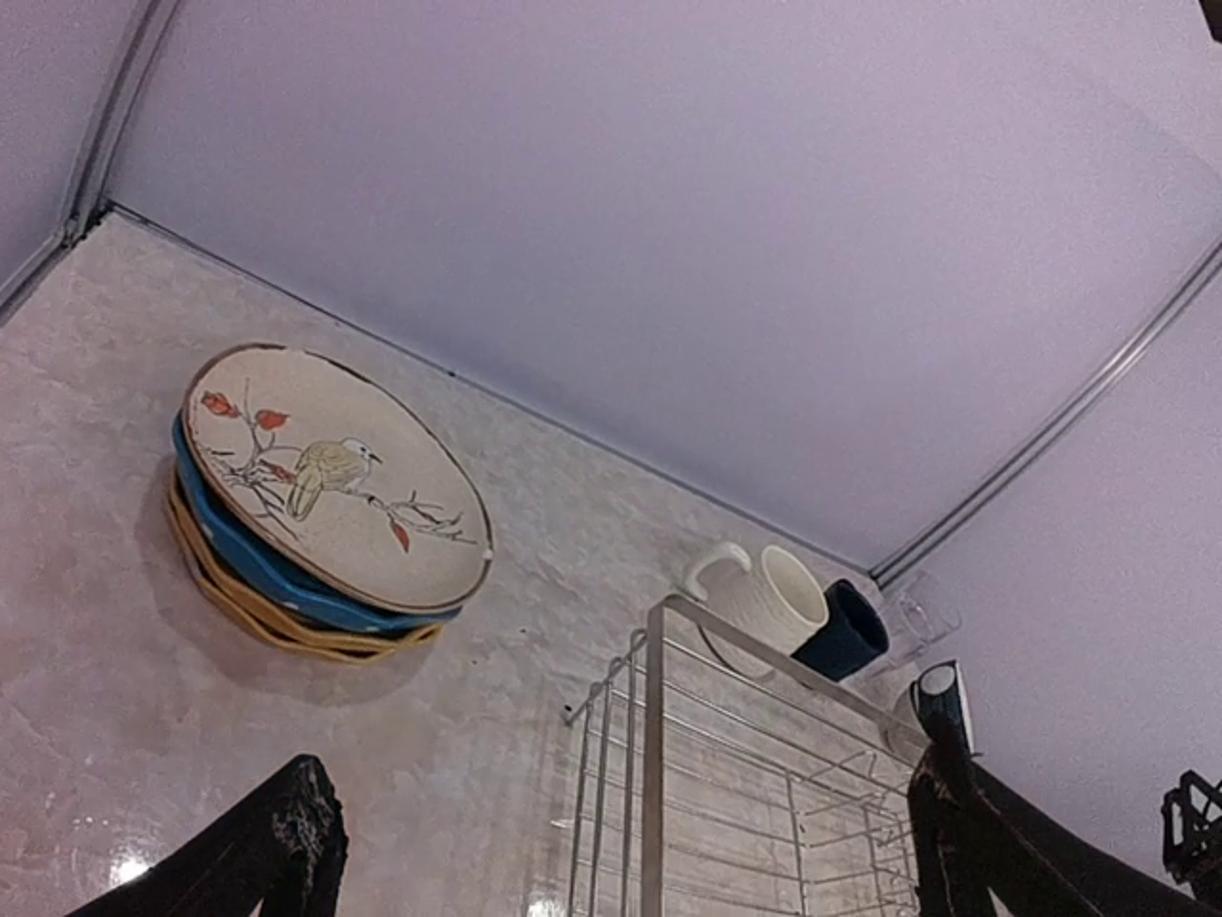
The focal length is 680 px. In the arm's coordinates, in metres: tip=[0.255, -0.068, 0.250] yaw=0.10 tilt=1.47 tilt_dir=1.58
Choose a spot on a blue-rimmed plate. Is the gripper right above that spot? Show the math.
Blue-rimmed plate: pixel (270, 572)
Where the gripper would land: below the image
Offset right in the image ≈ -0.060 m
Offset up in the image ≈ 0.143 m
Image right, in the arm's axes = (cos(yaw), sin(yaw)) = (cos(0.10), sin(0.10)) = (0.995, 0.100)
Image up, in the arm's axes = (-sin(yaw), cos(yaw)) = (-0.100, 0.995)
Move = offset right × image right + offset up × image up = -0.060 × (0.995, 0.100) + 0.143 × (-0.100, 0.995) = (-0.074, 0.136) m
Target = tip + move = (0.255, -0.068) + (-0.074, 0.136) = (0.181, 0.068) m
Distance to move = √((-0.074)² + 0.136²) = 0.155 m
Lined up (within 0.02 m)? 0.155 ≥ 0.02, so no
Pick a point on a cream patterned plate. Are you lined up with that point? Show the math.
Cream patterned plate: pixel (333, 472)
Where the gripper would land: below the image
Offset right in the image ≈ -0.055 m
Offset up in the image ≈ 0.242 m
Image right, in the arm's axes = (cos(yaw), sin(yaw)) = (cos(0.10), sin(0.10)) = (0.995, 0.100)
Image up, in the arm's axes = (-sin(yaw), cos(yaw)) = (-0.100, 0.995)
Move = offset right × image right + offset up × image up = -0.055 × (0.995, 0.100) + 0.242 × (-0.100, 0.995) = (-0.079, 0.235) m
Target = tip + move = (0.255, -0.068) + (-0.079, 0.235) = (0.176, 0.167) m
Distance to move = √((-0.079)² + 0.235²) = 0.248 m
Lined up (within 0.02 m)? 0.248 ≥ 0.02, so no
